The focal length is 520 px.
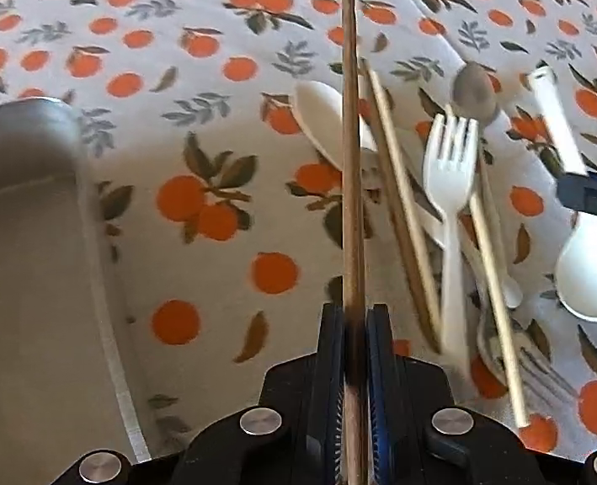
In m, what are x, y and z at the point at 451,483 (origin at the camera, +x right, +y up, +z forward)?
(0.021, -0.036, 0.067)

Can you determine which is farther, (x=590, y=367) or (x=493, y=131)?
(x=493, y=131)

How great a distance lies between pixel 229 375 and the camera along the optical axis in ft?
0.680

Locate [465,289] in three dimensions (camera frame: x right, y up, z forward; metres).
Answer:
(0.077, -0.023, 0.233)

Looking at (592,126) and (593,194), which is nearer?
(593,194)

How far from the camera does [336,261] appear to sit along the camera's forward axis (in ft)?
0.783

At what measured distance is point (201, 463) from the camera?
2.73 inches

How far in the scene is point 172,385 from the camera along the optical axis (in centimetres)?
20.3

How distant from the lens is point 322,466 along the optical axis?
7.2 cm

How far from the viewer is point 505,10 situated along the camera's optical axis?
368 millimetres

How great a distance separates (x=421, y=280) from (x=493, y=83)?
6.44 inches

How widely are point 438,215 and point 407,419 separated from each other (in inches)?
7.32

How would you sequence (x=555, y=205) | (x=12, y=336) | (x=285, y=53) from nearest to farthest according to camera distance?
(x=12, y=336)
(x=555, y=205)
(x=285, y=53)

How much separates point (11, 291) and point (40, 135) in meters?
0.073

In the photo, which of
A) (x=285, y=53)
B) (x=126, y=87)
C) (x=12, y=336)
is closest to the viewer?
(x=12, y=336)

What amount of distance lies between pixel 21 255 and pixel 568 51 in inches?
15.70

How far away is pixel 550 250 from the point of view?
0.816ft

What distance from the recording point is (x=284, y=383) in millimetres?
94

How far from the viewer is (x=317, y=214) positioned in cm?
25.1

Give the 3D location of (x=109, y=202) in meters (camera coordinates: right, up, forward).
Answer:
(-0.095, 0.018, 0.246)

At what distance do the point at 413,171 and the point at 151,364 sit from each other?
0.163m

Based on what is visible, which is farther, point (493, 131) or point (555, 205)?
point (493, 131)

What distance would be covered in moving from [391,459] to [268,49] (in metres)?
0.287
